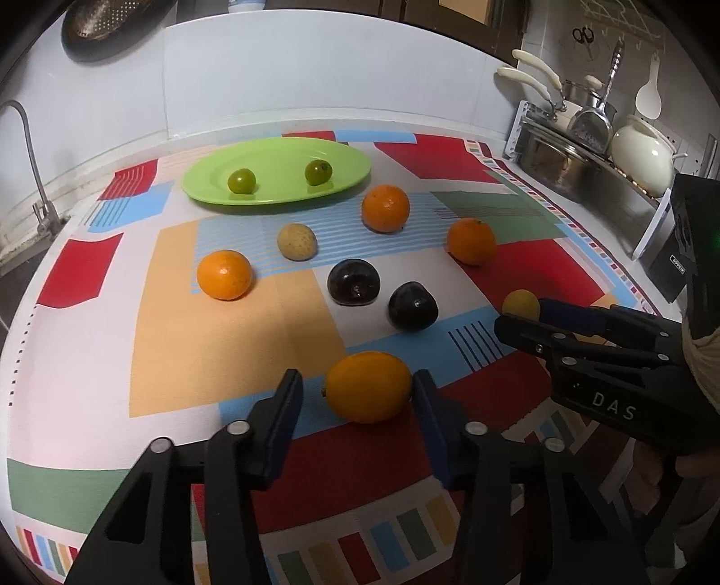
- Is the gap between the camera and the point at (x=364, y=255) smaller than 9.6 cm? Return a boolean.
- false
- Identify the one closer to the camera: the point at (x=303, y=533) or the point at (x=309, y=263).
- the point at (x=303, y=533)
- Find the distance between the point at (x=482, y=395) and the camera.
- 13.5 cm
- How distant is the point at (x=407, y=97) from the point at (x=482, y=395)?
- 51.0 cm
